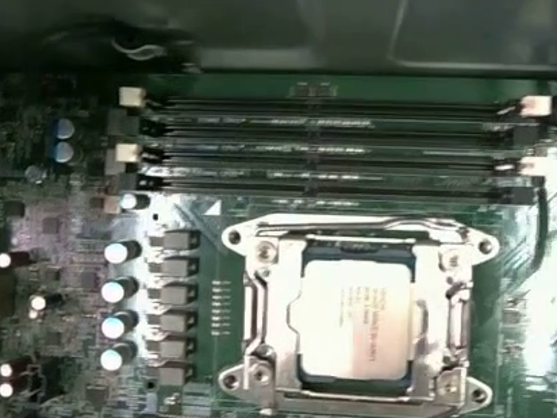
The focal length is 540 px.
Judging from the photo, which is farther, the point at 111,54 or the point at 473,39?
the point at 111,54

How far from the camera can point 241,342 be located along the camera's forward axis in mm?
207

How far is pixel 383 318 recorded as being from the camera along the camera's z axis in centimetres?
19.2

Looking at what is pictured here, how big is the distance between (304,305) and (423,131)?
7.7cm

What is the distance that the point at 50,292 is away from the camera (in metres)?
0.217

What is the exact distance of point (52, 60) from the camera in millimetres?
204

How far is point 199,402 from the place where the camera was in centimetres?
21.0

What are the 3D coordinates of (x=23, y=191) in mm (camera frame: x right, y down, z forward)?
(-100, -7, 218)

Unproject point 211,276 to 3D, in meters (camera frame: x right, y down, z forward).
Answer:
(-0.025, 0.026, 0.208)

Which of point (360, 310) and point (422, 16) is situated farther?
point (360, 310)

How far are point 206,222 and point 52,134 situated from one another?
0.071 meters

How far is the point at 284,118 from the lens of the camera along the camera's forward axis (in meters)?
0.203

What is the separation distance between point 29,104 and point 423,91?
0.501ft

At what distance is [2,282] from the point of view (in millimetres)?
211

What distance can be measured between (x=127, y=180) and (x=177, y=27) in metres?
0.056

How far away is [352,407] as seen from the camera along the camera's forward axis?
0.200 metres

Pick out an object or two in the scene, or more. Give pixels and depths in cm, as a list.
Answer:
- square silver-grey cpu [353,319]: 19.3 cm
